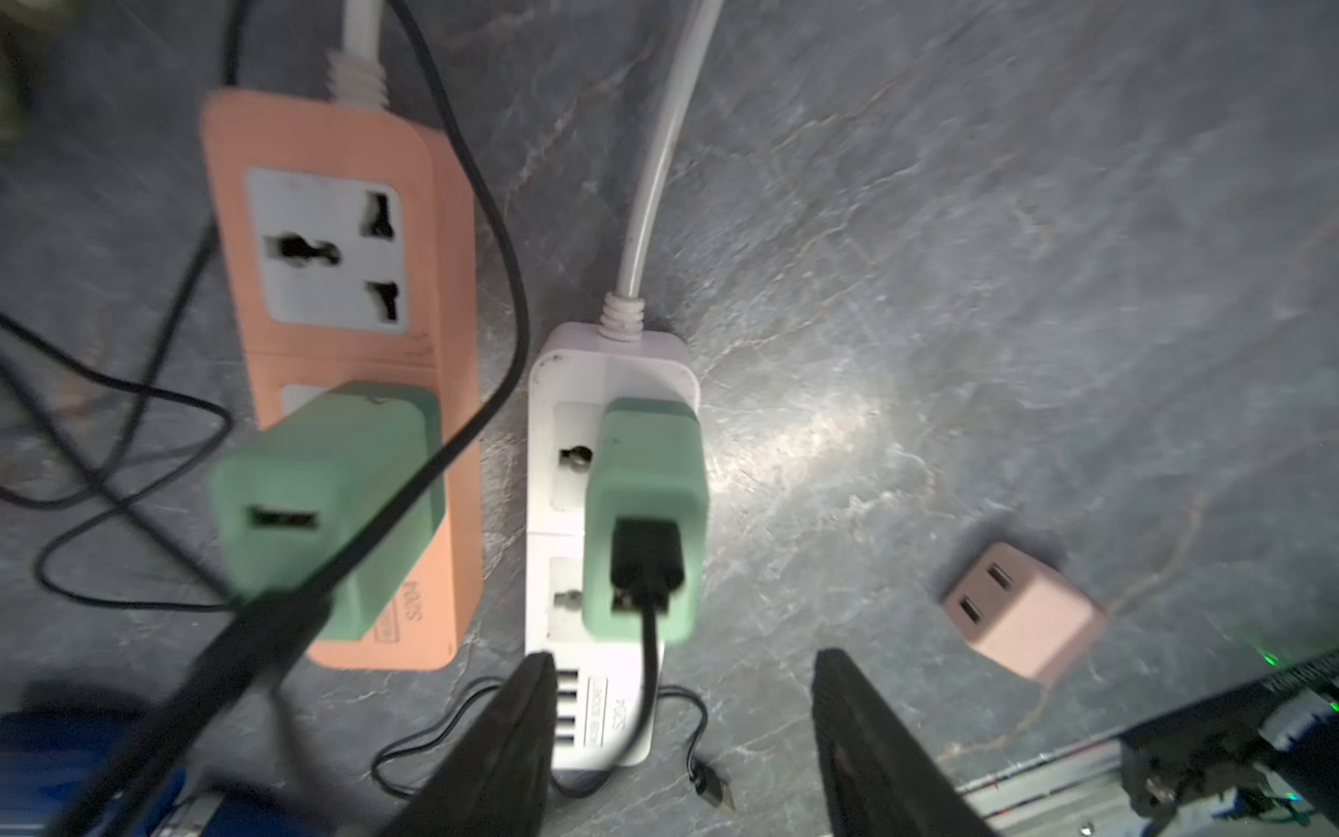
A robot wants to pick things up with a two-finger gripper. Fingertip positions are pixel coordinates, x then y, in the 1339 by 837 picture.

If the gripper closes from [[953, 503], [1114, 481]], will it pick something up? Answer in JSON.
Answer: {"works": false, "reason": "misses"}

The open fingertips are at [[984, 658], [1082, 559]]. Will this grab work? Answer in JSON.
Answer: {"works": true}

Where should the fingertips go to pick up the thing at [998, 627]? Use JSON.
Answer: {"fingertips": [[935, 603], [1082, 585]]}

